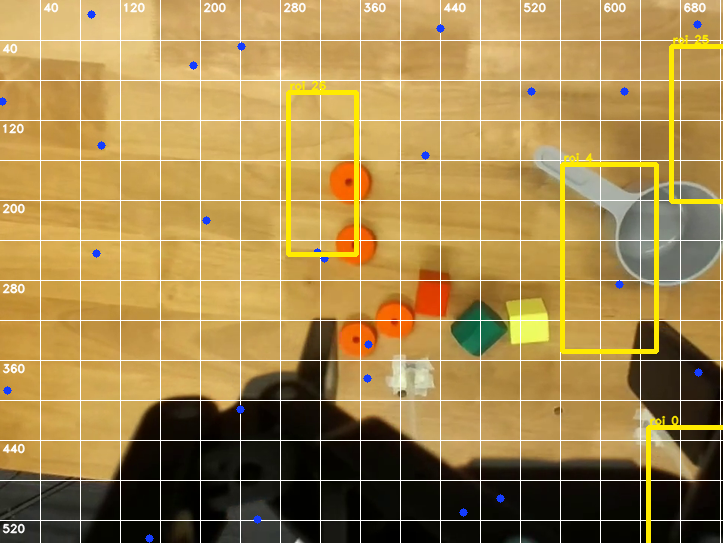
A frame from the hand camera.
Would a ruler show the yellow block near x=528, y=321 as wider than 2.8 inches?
no
